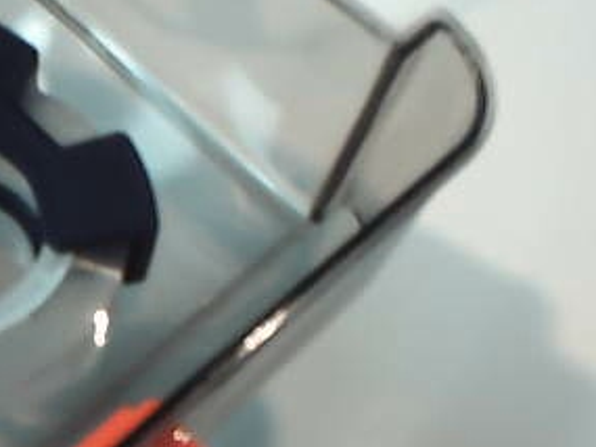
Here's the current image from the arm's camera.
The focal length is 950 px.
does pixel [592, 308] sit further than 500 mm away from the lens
No
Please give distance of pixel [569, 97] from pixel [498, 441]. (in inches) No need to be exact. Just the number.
4
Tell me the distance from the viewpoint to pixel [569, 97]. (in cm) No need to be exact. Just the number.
27
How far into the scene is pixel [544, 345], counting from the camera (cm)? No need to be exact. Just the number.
22
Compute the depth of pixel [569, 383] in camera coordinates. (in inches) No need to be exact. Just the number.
9
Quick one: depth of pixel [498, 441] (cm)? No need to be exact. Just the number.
21
